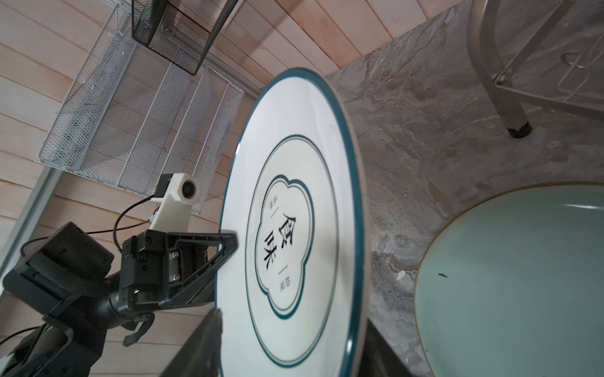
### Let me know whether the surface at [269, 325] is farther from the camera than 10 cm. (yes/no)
yes

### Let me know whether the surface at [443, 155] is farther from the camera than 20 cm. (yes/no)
yes

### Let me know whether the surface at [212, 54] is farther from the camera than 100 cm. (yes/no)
no

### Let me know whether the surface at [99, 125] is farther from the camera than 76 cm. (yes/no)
no

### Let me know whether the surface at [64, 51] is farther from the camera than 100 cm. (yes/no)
no

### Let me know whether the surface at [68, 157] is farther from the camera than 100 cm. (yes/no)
no

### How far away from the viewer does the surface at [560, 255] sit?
19.8 cm

